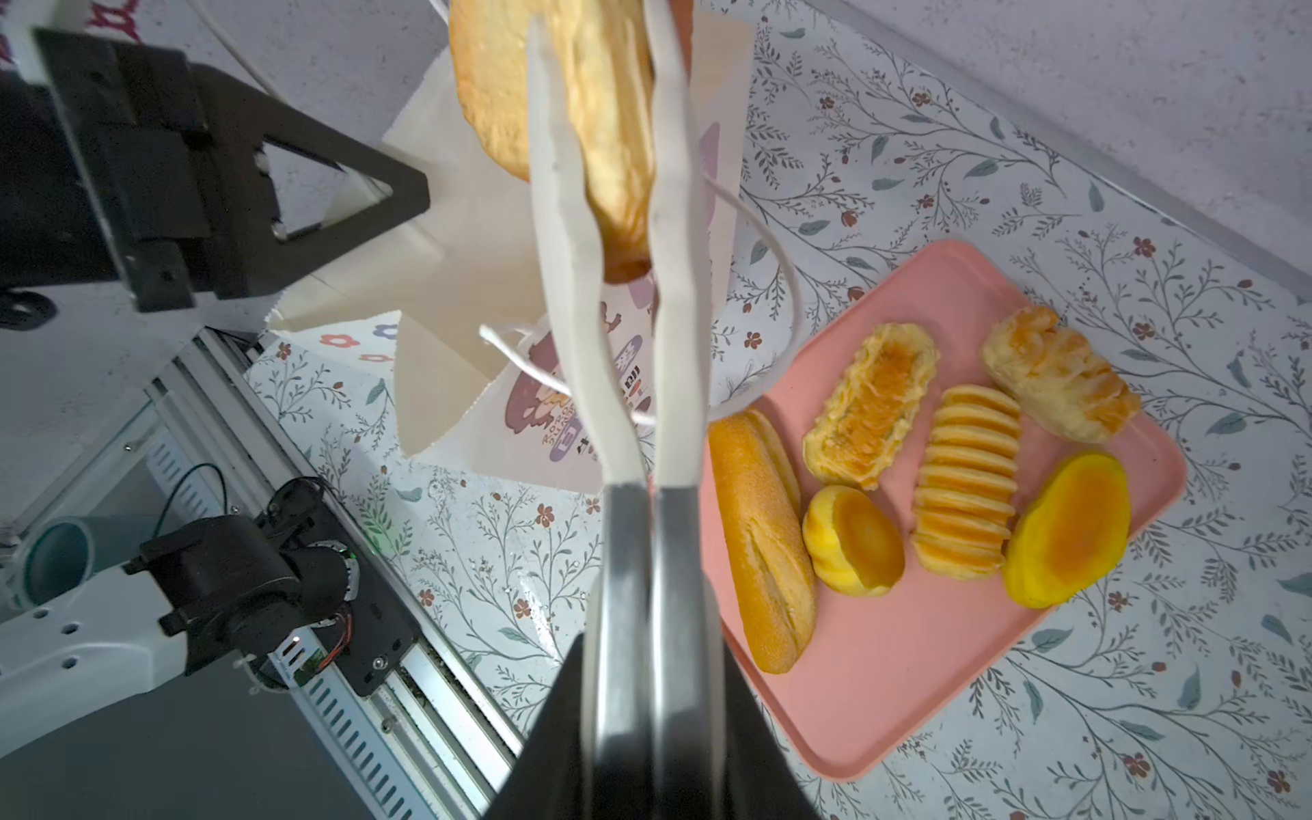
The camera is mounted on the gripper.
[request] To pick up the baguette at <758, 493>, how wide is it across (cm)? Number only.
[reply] 5.6
